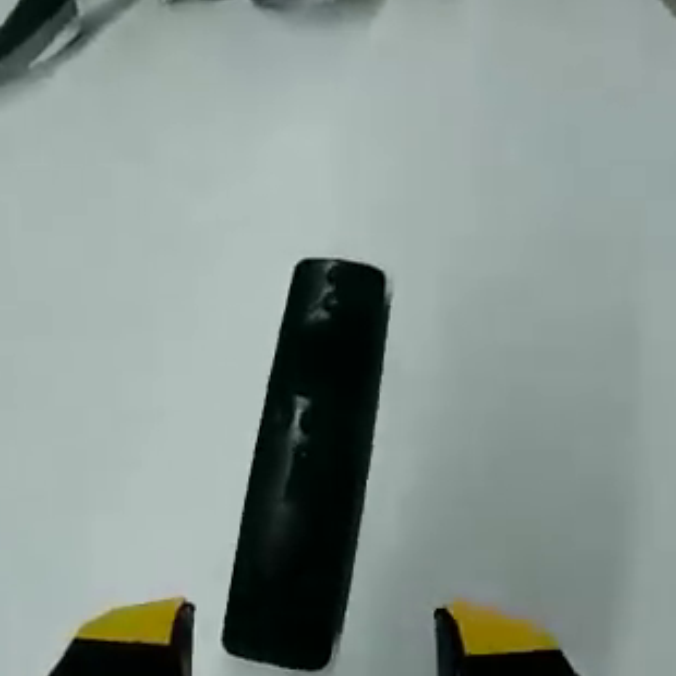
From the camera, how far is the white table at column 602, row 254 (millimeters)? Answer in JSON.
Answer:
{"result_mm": 199}
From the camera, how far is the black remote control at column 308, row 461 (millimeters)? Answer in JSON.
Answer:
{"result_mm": 155}
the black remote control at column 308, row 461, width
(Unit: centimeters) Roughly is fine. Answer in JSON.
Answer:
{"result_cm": 4}
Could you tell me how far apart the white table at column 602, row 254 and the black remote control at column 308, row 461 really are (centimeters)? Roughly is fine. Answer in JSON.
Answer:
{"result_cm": 18}
